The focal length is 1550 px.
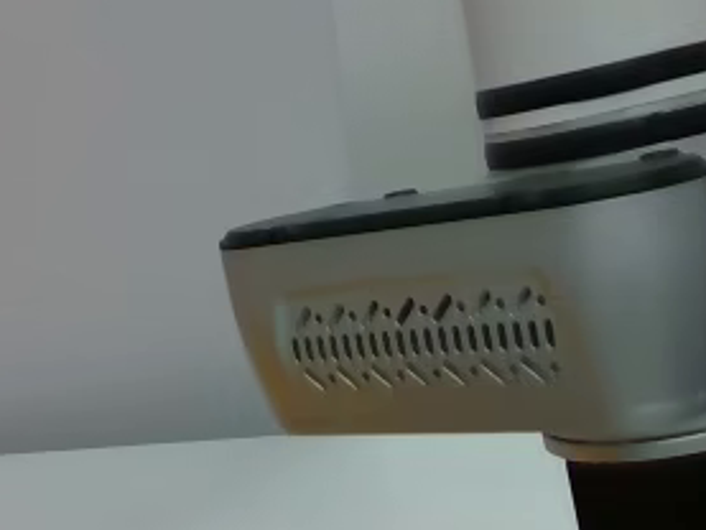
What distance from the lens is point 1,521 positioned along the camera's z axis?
0.681 meters

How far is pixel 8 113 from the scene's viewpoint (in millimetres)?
731

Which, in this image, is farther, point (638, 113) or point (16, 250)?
point (16, 250)

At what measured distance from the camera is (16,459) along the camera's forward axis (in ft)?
2.442

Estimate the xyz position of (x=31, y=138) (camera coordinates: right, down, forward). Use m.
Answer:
(-0.152, -0.060, 0.736)

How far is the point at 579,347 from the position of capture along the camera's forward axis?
273mm

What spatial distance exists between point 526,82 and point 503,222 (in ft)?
0.121

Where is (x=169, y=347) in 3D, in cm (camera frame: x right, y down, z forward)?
(-9.2, 4.1, 77.5)

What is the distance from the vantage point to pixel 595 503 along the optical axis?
315mm

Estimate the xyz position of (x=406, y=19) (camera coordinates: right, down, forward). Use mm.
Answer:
(73, -340, 2204)

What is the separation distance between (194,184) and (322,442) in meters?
0.138

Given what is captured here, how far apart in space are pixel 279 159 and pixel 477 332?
474 millimetres

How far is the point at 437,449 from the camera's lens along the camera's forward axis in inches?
28.11

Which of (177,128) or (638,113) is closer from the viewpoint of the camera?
(638,113)

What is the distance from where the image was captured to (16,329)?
2.514 feet

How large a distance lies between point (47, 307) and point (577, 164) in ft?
1.665

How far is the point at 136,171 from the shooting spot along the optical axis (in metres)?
0.745

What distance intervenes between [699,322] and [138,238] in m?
0.508

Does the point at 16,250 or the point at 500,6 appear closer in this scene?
the point at 500,6

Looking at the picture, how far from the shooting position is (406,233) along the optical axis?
0.924 feet

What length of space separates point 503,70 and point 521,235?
42 mm
